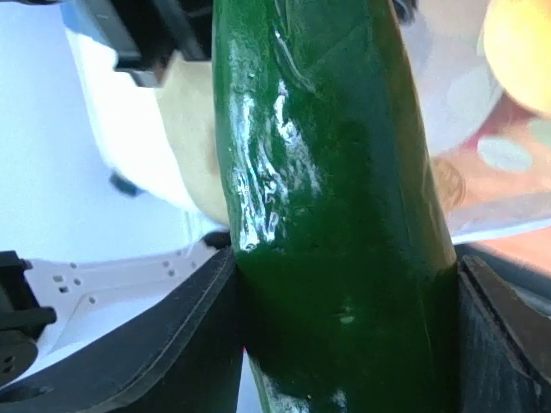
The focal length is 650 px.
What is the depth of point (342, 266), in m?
0.115
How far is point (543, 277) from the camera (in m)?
0.519
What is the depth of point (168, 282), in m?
0.561
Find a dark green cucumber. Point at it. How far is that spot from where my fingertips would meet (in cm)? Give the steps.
Where the fingertips would meet: at (343, 256), depth: about 14.9 cm
Dark green cucumber: at (316, 64), depth: about 11.2 cm
Forward = object depth - fingertip depth = 11.2 - 14.9 = -3.7 cm
Right of the fingertips: about -0.5 cm
Down from the fingertips: about -3.8 cm
Total distance = sqrt(forward^2 + right^2 + down^2) = sqrt((-3.7)^2 + (-0.5)^2 + (-3.8)^2) = 5.3 cm
